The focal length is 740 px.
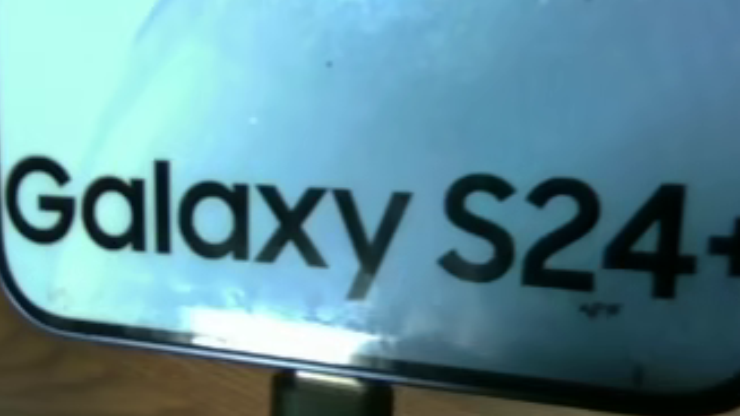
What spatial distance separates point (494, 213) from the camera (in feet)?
0.203

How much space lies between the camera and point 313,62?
0.207 feet

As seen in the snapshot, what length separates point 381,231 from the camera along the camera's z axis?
63mm

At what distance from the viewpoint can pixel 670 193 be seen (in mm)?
60

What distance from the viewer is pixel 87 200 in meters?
0.069

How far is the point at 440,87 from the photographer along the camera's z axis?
62 mm

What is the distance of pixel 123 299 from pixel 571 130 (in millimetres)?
43

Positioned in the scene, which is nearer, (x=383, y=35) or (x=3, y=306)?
(x=383, y=35)

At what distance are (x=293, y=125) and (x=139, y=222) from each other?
1.7cm

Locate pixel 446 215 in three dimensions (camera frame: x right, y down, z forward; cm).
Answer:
(0.6, 0.1, 6.2)

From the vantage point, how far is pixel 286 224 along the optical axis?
0.065m

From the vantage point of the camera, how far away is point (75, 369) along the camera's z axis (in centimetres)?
31.3

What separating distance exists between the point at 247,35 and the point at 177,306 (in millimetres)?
25

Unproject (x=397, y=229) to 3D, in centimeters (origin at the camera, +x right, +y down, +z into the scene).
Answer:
(0.2, 0.2, 6.3)

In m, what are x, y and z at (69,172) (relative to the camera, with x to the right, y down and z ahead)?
(-0.029, -0.003, 0.069)

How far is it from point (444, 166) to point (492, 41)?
1.1cm

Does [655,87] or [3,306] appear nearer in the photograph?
[655,87]

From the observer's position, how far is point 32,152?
69 mm

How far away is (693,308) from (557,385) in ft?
0.041

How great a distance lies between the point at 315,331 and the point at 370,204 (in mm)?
13

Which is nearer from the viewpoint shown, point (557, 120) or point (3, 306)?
point (557, 120)
